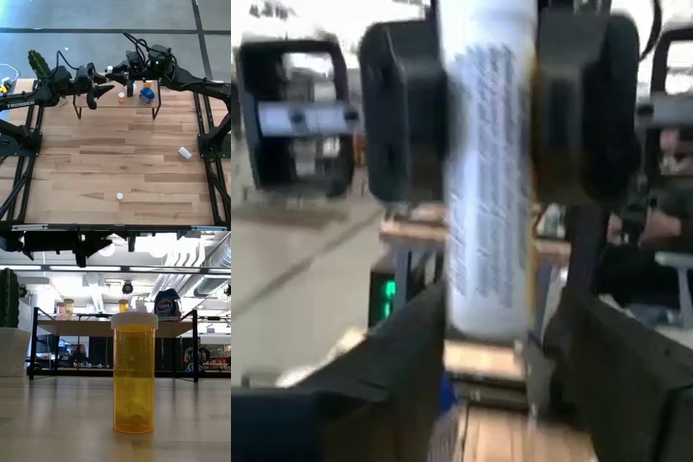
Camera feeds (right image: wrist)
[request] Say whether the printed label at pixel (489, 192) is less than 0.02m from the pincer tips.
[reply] nope
